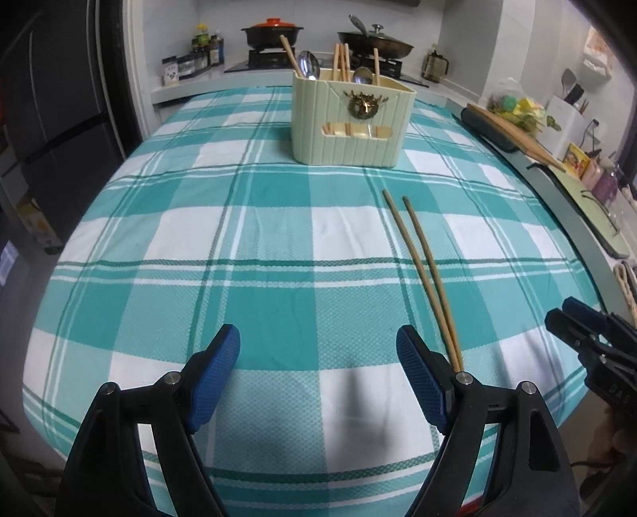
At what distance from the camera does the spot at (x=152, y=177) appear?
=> approx. 298 mm
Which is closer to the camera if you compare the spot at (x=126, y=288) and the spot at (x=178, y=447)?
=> the spot at (x=178, y=447)
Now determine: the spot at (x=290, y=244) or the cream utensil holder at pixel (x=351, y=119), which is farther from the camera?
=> the cream utensil holder at pixel (x=351, y=119)
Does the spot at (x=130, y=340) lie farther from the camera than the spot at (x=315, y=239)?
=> no
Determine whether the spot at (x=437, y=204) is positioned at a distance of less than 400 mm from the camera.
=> yes
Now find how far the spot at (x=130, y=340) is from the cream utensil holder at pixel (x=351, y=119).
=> approx. 339 mm
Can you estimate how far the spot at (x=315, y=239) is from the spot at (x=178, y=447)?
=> approx. 212 mm
